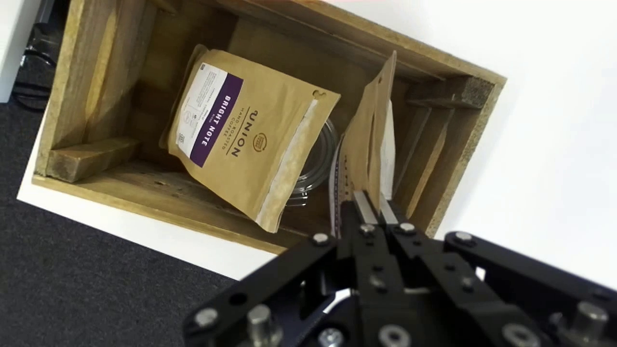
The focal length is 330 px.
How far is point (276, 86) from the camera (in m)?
0.295
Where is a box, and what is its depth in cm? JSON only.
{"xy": [131, 37], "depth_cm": 34.0}
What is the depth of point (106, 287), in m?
1.277
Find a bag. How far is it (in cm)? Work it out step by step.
Pixel: (251, 113)
Edge pixels: (211, 190), (269, 68)
Apparent span = √((269 - 211)² + (190 - 68)²) = 135 px
Physical span ≈ 12.6 cm
Depth = focal length · physical span / apparent span = 330 · 12.6 / 135 = 30.8 cm
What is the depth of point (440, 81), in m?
0.340
